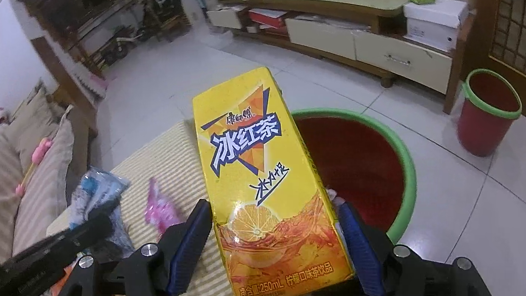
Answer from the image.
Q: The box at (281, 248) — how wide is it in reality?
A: Maybe 6 cm.
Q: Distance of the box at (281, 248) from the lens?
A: Its depth is about 10 cm.
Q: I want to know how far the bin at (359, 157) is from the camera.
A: Depth: 37 cm.
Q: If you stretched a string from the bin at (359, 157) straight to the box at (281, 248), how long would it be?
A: About 30 cm.
